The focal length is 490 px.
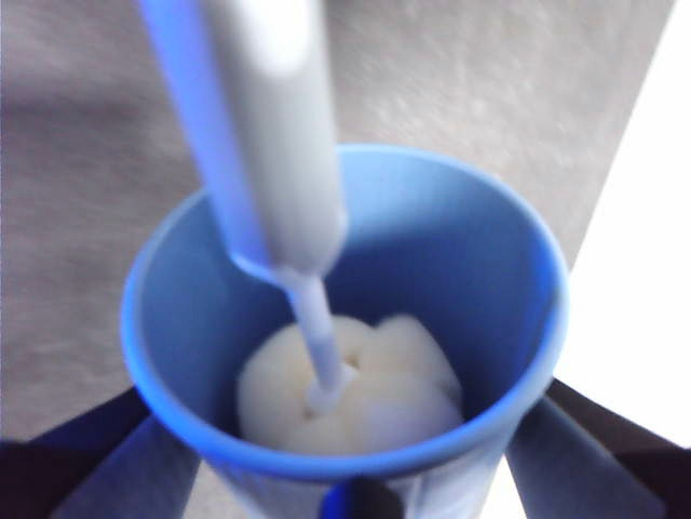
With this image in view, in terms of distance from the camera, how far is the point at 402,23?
0.24 m

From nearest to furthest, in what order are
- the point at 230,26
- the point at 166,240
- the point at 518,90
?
the point at 230,26
the point at 166,240
the point at 518,90

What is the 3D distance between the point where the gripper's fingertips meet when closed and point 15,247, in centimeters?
10.6

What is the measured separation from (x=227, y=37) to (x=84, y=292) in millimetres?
133

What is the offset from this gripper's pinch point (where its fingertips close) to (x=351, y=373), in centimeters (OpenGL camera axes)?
(0.0, 0.0, 2.5)

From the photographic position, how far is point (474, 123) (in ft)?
1.10

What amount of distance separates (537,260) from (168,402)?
67mm

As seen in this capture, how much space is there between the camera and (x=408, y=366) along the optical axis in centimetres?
11.5

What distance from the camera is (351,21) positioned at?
8.38 inches

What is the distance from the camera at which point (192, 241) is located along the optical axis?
99 millimetres

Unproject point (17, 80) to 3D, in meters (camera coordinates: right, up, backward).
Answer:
(-0.090, 0.048, -0.130)

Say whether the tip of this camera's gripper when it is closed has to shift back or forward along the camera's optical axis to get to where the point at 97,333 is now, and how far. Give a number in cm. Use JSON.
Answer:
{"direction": "forward", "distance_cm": 4.4}

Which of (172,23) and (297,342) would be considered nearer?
(172,23)

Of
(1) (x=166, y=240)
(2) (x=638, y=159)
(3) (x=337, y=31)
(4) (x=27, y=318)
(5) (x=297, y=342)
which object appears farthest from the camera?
(2) (x=638, y=159)

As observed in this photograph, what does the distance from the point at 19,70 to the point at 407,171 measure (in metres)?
0.11

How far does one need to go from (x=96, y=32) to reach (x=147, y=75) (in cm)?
1.9

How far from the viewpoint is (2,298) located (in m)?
0.15

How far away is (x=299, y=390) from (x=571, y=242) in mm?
645

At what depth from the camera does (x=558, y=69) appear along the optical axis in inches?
16.08

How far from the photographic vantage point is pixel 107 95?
5.88 inches

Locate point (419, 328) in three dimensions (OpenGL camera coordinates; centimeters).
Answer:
(1.8, -1.9, -13.1)

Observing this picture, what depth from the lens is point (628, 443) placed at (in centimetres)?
6.7

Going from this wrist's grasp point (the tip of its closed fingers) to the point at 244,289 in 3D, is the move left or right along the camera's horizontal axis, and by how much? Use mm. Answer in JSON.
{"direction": "left", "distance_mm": 26}

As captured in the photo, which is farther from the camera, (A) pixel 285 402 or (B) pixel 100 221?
(B) pixel 100 221

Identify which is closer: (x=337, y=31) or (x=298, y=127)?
(x=298, y=127)

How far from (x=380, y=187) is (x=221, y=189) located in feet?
0.15

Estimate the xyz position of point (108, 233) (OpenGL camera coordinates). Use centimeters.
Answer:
(-8.3, 0.8, -16.6)
